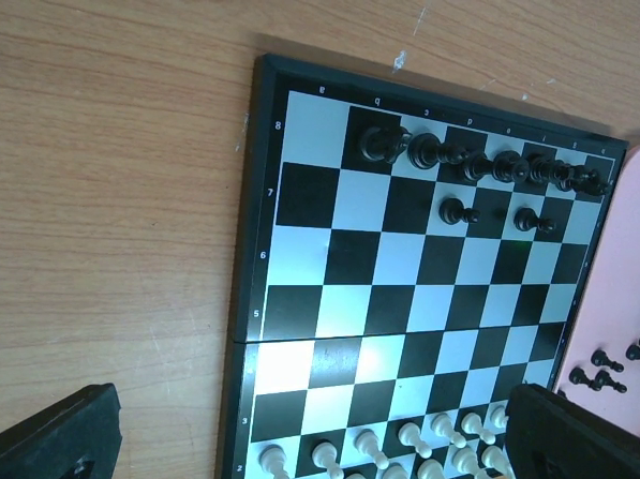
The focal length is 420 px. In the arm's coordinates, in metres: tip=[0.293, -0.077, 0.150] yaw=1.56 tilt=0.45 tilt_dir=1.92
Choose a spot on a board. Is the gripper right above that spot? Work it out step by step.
Board: at (382, 316)
Spot straight below the gripper: (201, 258)
Gap right in the picture ≈ 0.101 m
Gap up in the picture ≈ -0.044 m
Picture right, in the arm's axes = (cos(yaw), sin(yaw)) = (cos(1.56), sin(1.56)) = (0.011, 1.000)
Picture up, in the arm's axes = (-sin(yaw), cos(yaw)) = (-1.000, 0.011)
Move = gap right · picture right + gap up · picture up = 0.101 · (0.011, 1.000) + (-0.044) · (-1.000, 0.011) = (0.045, 0.101) m
Goal = tip + move = (0.293, -0.077) + (0.045, 0.101) = (0.338, 0.024) m
Length of the move = √(0.045² + 0.101²) = 0.111 m
Lined up (within 0.02 m)? 0.111 ≥ 0.02, so no
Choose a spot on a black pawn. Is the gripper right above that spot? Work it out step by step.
Black pawn: at (454, 211)
Spot straight below the gripper: (201, 258)
Gap right in the picture ≈ 0.143 m
Gap up in the picture ≈ 0.019 m
Picture right, in the arm's axes = (cos(yaw), sin(yaw)) = (cos(1.56), sin(1.56)) = (0.011, 1.000)
Picture up, in the arm's axes = (-sin(yaw), cos(yaw)) = (-1.000, 0.011)
Move = gap right · picture right + gap up · picture up = 0.143 · (0.011, 1.000) + 0.019 · (-1.000, 0.011) = (-0.017, 0.143) m
Goal = tip + move = (0.293, -0.077) + (-0.017, 0.143) = (0.276, 0.066) m
Length of the move = √((-0.017)² + 0.143²) = 0.144 m
Lined up (within 0.02 m)? 0.144 ≥ 0.02, so no
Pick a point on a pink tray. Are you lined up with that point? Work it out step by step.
Pink tray: at (618, 310)
Spot straight below the gripper: (201, 258)
Gap right in the picture ≈ 0.370 m
Gap up in the picture ≈ -0.092 m
Picture right, in the arm's axes = (cos(yaw), sin(yaw)) = (cos(1.56), sin(1.56)) = (0.011, 1.000)
Picture up, in the arm's axes = (-sin(yaw), cos(yaw)) = (-1.000, 0.011)
Move = gap right · picture right + gap up · picture up = 0.370 · (0.011, 1.000) + (-0.092) · (-1.000, 0.011) = (0.096, 0.369) m
Goal = tip + move = (0.293, -0.077) + (0.096, 0.369) = (0.389, 0.292) m
Length of the move = √(0.096² + 0.369²) = 0.381 m
Lined up (within 0.02 m)? 0.381 ≥ 0.02, so no
